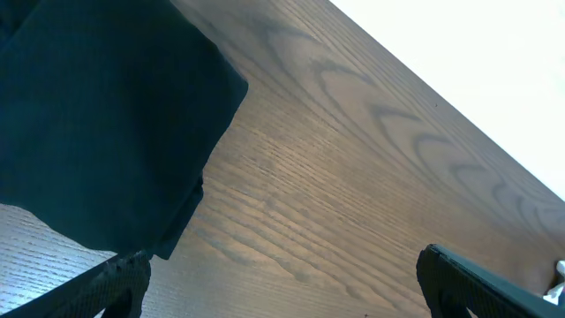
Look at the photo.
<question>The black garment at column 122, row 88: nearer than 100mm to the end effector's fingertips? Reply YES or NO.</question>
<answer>NO</answer>
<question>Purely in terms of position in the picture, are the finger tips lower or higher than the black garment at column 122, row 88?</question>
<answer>lower</answer>
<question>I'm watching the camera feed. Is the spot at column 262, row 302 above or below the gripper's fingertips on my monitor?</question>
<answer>below</answer>
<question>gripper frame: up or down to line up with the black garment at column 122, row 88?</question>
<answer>up</answer>
